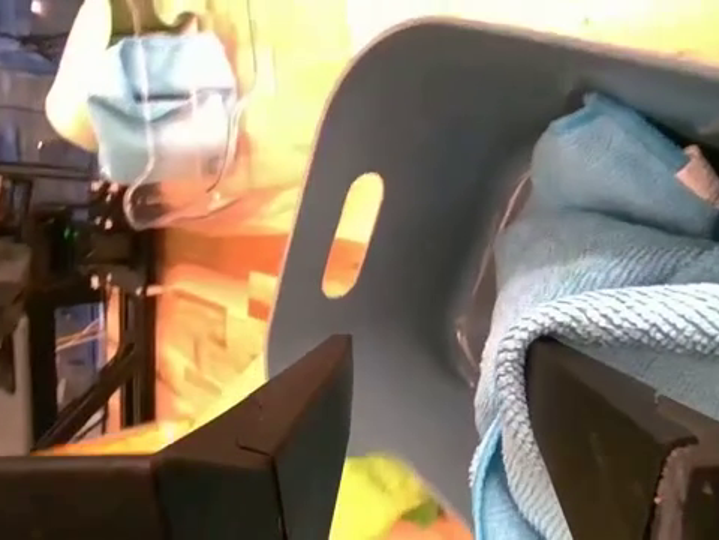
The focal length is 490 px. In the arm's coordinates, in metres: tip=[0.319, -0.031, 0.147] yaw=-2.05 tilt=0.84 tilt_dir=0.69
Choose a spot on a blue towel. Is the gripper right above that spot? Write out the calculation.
Blue towel: pixel (689, 314)
Spot straight below the gripper: (672, 296)
Error right in the picture ≈ 0.045 m
Error up in the picture ≈ 0.012 m (as if seen from straight overhead; perspective puts the point's pixel below the landing spot)
Picture right, in the arm's axes = (cos(yaw), sin(yaw)) = (cos(-2.05), sin(-2.05)) = (-0.461, -0.887)
Picture up, in the arm's axes = (-sin(yaw), cos(yaw)) = (0.887, -0.461)
Move = error right · picture right + error up · picture up = 0.045 · (-0.461, -0.887) + 0.012 · (0.887, -0.461) = (-0.010, -0.045) m
Target = tip + move = (0.319, -0.031) + (-0.010, -0.045) = (0.309, -0.076) m
Length of the move = √((-0.010)² + (-0.045)²) = 0.046 m
Lined up (within 0.02 m)? 0.046 ≥ 0.02, so no
